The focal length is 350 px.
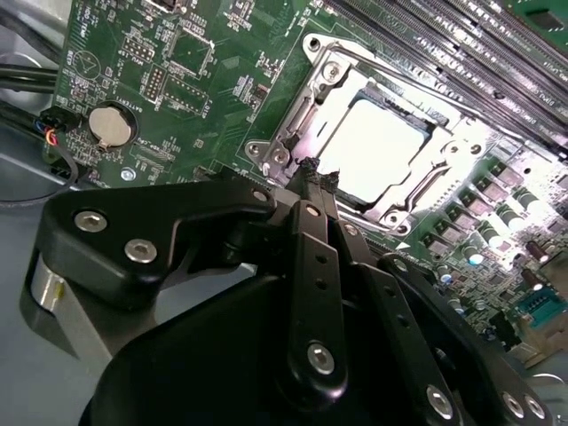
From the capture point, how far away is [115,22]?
0.489 ft

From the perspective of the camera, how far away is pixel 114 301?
0.069 metres

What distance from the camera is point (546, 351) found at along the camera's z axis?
210 mm

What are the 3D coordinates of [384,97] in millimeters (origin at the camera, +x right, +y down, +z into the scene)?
(46, -51, 157)

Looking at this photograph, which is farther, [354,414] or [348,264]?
[348,264]

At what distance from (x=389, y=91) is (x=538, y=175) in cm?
9.3

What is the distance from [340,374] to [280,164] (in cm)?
12.4

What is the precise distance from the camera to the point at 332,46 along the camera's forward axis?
0.149 meters

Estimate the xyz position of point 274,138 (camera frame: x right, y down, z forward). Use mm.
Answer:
(-4, -35, 169)

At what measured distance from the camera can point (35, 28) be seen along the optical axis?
167 mm

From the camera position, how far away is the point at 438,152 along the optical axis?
0.563 ft

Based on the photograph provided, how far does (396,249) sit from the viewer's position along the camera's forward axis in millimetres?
207

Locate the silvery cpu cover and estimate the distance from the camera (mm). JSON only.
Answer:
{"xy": [437, 177], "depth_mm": 176}

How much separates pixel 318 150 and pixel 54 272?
12.4 cm

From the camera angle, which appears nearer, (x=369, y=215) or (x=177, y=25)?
(x=177, y=25)

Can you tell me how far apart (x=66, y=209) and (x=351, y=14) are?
0.420 feet

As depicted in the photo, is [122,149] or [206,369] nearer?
[206,369]

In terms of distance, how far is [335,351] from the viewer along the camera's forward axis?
0.215ft
